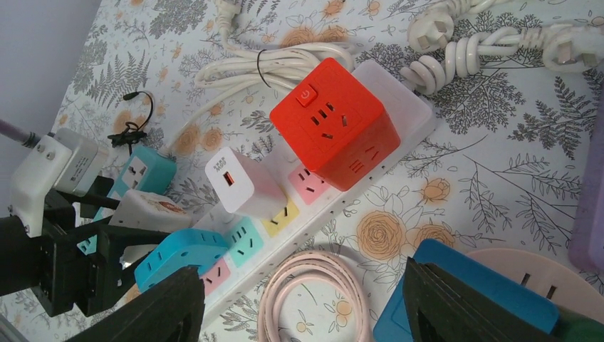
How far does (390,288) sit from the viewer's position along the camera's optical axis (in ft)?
0.767

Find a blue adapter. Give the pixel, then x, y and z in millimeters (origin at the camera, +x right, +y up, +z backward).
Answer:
(181, 253), at (-91, -60, -228)

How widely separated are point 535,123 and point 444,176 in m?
0.072

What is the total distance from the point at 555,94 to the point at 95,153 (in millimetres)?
345

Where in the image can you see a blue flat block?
(484,292)

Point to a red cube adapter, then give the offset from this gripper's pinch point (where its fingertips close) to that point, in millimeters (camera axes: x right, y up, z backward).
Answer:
(335, 132), offset (17, 59, -90)

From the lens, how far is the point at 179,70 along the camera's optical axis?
0.417 metres

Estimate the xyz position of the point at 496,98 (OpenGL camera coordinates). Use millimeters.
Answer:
(148, 58, -233)

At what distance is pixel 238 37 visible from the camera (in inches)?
14.94

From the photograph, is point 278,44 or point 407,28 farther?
point 278,44

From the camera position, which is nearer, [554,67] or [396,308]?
[396,308]

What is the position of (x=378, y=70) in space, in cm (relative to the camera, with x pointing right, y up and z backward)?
(6.1, 8.4, -24.9)

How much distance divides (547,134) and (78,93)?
2.144ft

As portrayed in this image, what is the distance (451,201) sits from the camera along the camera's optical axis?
0.230 metres

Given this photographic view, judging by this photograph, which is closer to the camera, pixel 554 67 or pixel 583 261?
pixel 583 261

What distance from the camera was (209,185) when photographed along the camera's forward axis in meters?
0.341

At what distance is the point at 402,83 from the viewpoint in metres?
0.254

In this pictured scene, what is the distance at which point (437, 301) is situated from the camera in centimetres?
7.6

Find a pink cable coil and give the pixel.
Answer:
(313, 285)

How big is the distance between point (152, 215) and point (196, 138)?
115 mm

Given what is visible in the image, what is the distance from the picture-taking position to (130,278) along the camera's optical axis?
0.255 meters

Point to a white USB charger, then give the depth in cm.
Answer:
(242, 187), 21.8 cm
